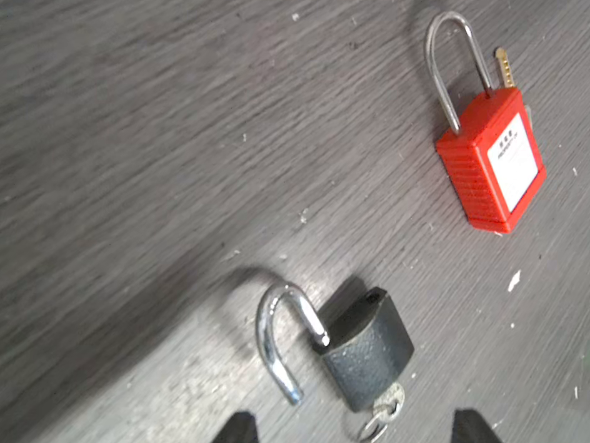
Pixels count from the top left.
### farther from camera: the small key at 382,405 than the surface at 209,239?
yes

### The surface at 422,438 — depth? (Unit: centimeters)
18.3 cm

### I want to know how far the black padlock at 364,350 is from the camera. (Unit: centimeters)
14.4 cm

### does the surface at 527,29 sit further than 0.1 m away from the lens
yes

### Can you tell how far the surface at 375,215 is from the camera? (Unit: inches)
6.1 in

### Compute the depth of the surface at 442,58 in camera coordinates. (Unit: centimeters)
16.5 cm

